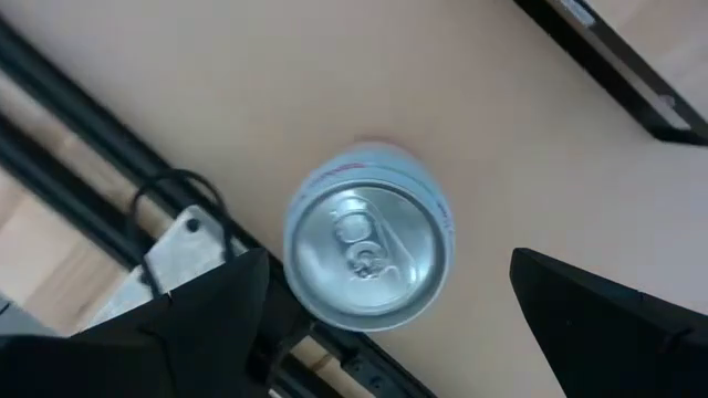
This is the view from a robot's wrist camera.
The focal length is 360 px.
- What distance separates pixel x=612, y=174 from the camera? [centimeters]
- Close to 23.4 cm.
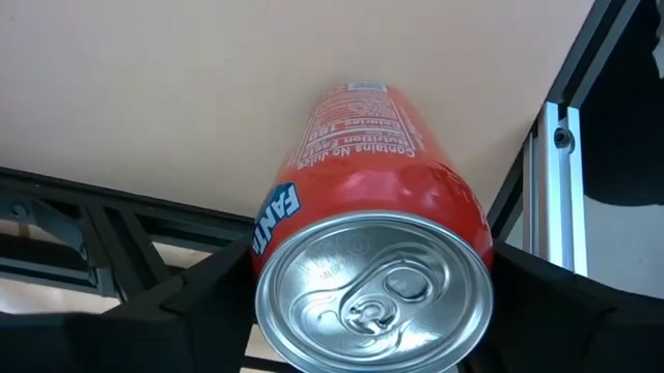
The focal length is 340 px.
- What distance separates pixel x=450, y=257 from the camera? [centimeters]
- Close to 7.5 cm.
